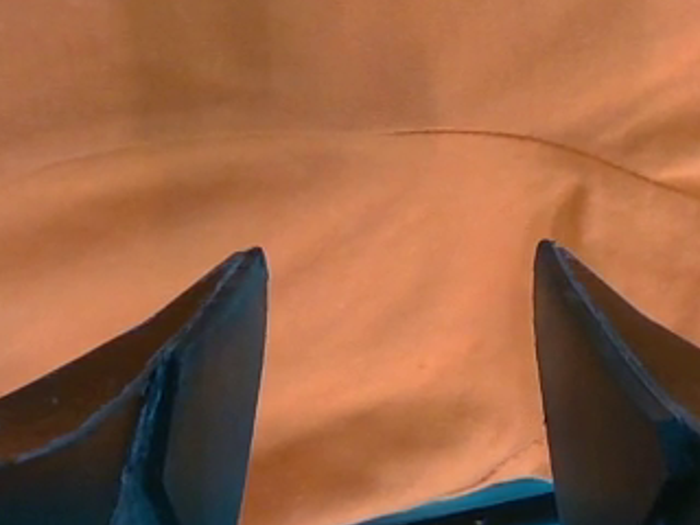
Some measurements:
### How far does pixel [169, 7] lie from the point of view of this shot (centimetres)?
15.9

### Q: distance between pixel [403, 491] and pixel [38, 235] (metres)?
0.118

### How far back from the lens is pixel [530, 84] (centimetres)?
17.9

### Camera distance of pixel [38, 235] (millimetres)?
182

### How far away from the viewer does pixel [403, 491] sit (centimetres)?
23.9

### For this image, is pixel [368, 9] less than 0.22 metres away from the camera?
Yes.

